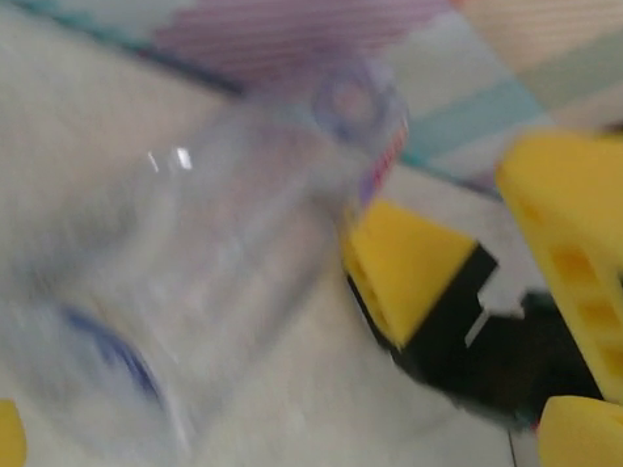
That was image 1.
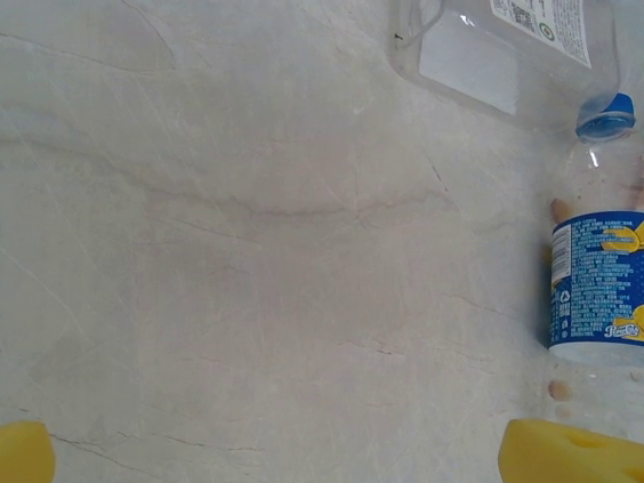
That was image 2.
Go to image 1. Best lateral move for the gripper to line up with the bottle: left.
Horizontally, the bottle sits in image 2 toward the right.
